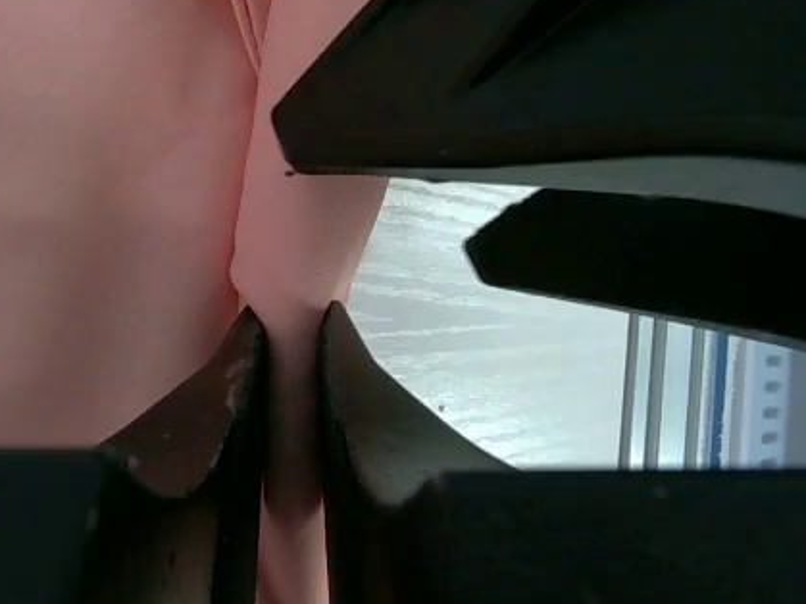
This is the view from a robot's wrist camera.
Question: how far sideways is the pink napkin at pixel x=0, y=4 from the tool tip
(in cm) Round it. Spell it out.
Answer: Five centimetres left

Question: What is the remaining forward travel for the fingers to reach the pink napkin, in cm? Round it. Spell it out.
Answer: Three centimetres

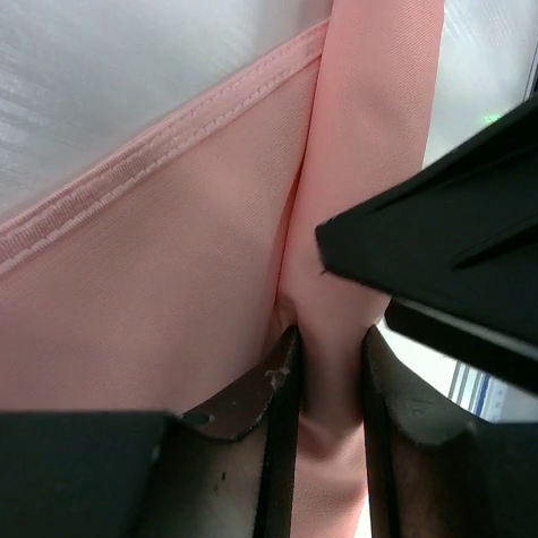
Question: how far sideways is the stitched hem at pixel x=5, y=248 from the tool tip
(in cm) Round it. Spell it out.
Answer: Six centimetres left

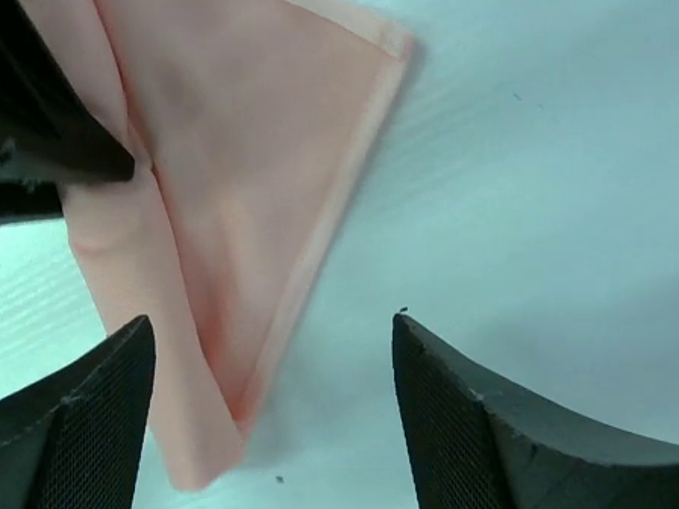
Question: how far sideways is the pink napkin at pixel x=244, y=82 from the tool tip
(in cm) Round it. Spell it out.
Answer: One centimetre left

